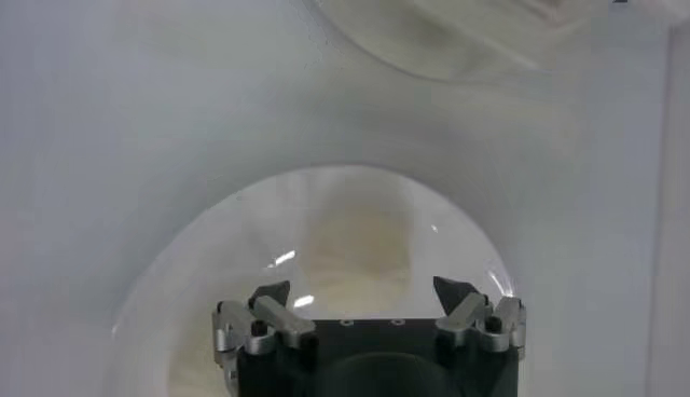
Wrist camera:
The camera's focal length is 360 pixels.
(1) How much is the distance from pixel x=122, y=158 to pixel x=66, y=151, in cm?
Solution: 3.3
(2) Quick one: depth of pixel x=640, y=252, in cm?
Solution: 36.9
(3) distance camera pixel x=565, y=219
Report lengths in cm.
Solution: 34.2
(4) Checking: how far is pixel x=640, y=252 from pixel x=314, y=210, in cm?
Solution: 35.3
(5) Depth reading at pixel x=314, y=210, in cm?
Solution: 25.8
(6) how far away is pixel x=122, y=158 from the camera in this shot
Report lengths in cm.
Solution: 23.9
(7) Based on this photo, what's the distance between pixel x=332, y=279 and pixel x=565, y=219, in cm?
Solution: 23.7
